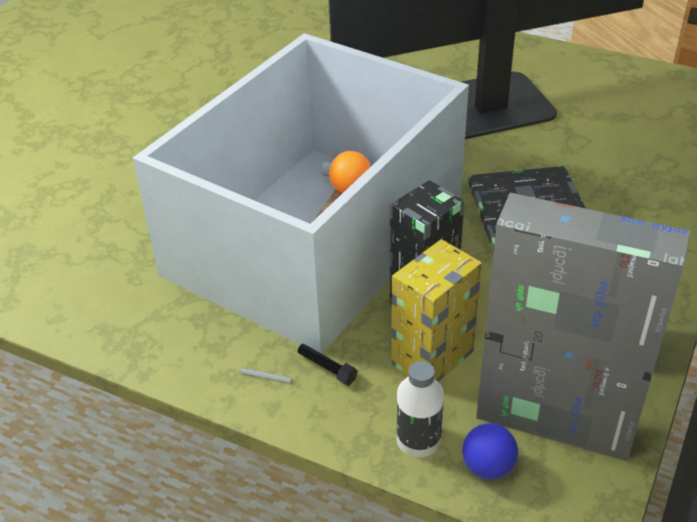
Pick the farther one: the box near 576,321 or the monitor near 467,23.

the monitor

Pick the farther one: pixel 549,360 or the bolt near 329,364.

the bolt near 329,364

Pick the farther one: pixel 666,364 or pixel 543,31.

pixel 543,31

Pick the farther one: pixel 287,251 or pixel 565,323.

pixel 287,251

I want to know how far pixel 284,323 is from the camera. Report lengths in m. No need to be exact.

roughly 1.3 meters

Guess how far pixel 90,334 is from the lens. Report lengths in m. No need to be exact.

roughly 1.3 meters

